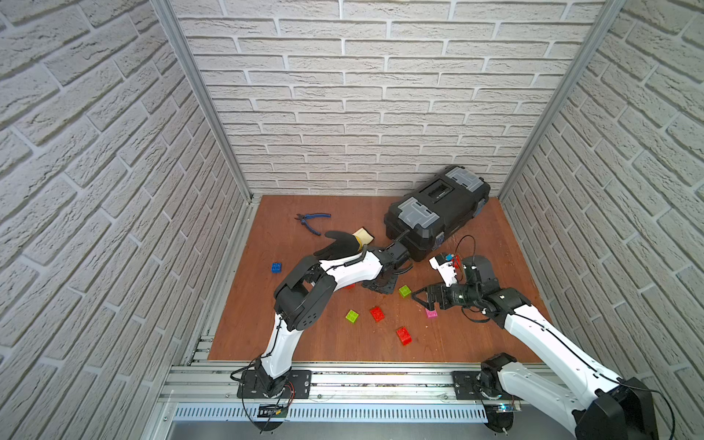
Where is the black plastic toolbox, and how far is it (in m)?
(415, 224), 0.905 m
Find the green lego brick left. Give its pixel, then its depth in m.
(351, 316), 0.869 m
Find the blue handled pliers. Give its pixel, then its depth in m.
(303, 219), 1.125 m
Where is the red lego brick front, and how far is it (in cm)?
(405, 337), 83.2 cm
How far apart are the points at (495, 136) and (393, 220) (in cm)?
53.3
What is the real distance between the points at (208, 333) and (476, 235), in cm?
105.1
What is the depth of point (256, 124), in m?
0.998
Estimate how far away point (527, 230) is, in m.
1.083
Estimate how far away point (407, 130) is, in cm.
102.0
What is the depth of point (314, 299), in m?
0.511
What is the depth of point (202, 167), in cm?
91.7
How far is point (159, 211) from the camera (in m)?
0.717
